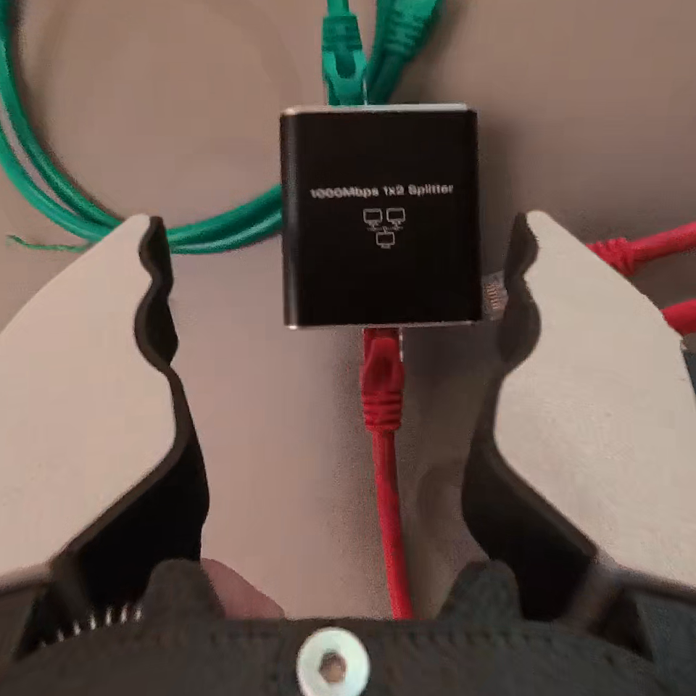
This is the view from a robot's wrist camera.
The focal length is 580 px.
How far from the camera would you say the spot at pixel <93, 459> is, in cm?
Looks like 7.3 centimetres.
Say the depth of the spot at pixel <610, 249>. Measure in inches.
It's 6.1 inches away.
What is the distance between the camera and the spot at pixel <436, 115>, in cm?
Roughly 14.1 centimetres.
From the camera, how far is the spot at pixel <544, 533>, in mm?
69 millimetres or so.
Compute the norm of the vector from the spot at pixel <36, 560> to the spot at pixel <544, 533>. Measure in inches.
~2.1 inches
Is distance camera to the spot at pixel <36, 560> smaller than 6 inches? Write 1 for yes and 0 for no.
1
